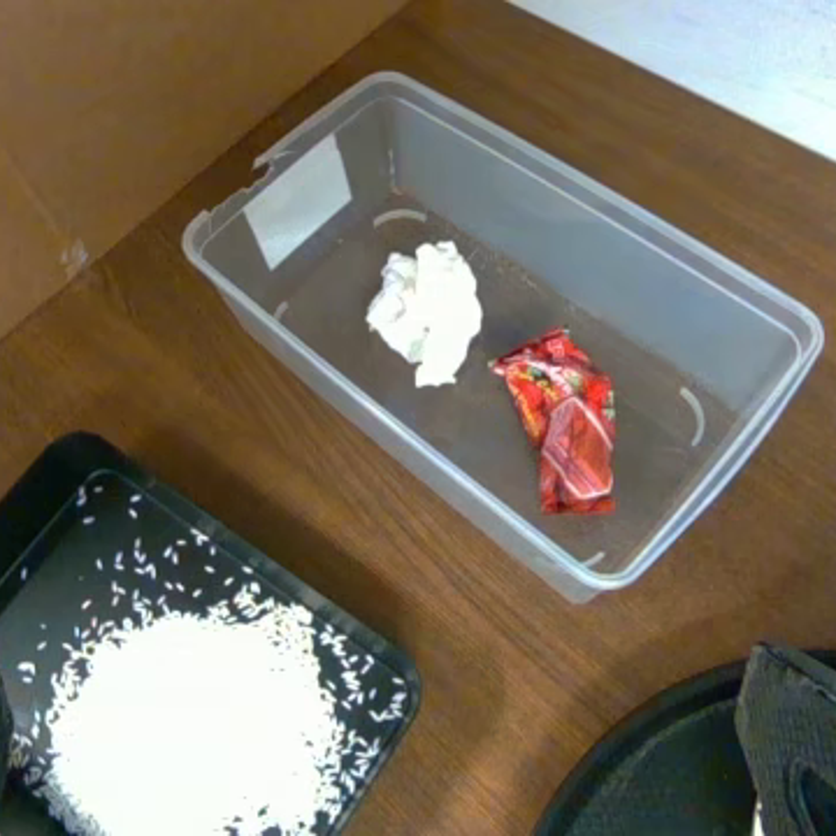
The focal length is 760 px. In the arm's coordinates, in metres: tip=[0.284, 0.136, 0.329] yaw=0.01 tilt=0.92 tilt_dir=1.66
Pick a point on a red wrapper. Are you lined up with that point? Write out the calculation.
Red wrapper: pixel (551, 375)
Where the gripper would land if it went straight down: (447, 769)
Offset right in the picture ~ 0.070 m
Offset up in the picture ~ 0.215 m
Picture right, in the arm's axes = (cos(yaw), sin(yaw)) = (cos(0.01), sin(0.01)) = (1.000, 0.010)
Picture up, in the arm's axes = (-sin(yaw), cos(yaw)) = (-0.010, 1.000)
Move = offset right * picture right + offset up * picture up = 0.070 * (1.000, 0.010) + 0.215 * (-0.010, 1.000) = (0.068, 0.216) m
New position = tip + move = (0.284, 0.136) + (0.068, 0.216) = (0.352, 0.352) m
Distance to move = sqrt(0.068**2 + 0.216**2) = 0.226 m
Lined up (within 0.02 m)? 0.226 >= 0.02, so no
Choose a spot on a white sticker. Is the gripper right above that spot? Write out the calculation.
White sticker: pixel (310, 193)
Where the gripper would land if it went straight down: (447, 769)
Offset right in the picture ~ -0.079 m
Offset up in the picture ~ 0.346 m
Picture right, in the arm's axes = (cos(yaw), sin(yaw)) = (cos(0.01), sin(0.01)) = (1.000, 0.010)
Picture up, in the arm's axes = (-sin(yaw), cos(yaw)) = (-0.010, 1.000)
Move = offset right * picture right + offset up * picture up = -0.079 * (1.000, 0.010) + 0.346 * (-0.010, 1.000) = (-0.082, 0.345) m
New position = tip + move = (0.284, 0.136) + (-0.082, 0.345) = (0.202, 0.481) m
Distance to move = sqrt((-0.082)**2 + 0.345**2) = 0.355 m
Lined up (within 0.02 m)? 0.355 >= 0.02, so no
